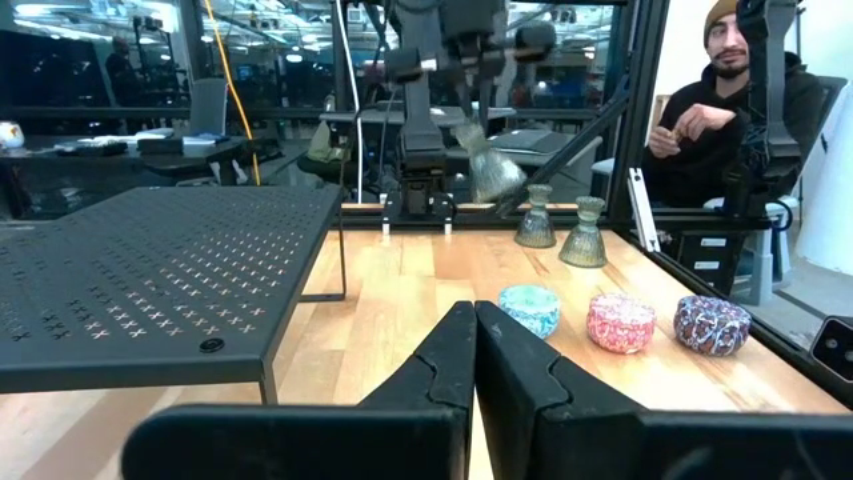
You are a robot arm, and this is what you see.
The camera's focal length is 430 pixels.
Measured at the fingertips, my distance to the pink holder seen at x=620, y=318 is 35.3 cm.
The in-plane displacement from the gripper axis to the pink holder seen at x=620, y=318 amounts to 17.1 cm to the right and 15.2 cm down.
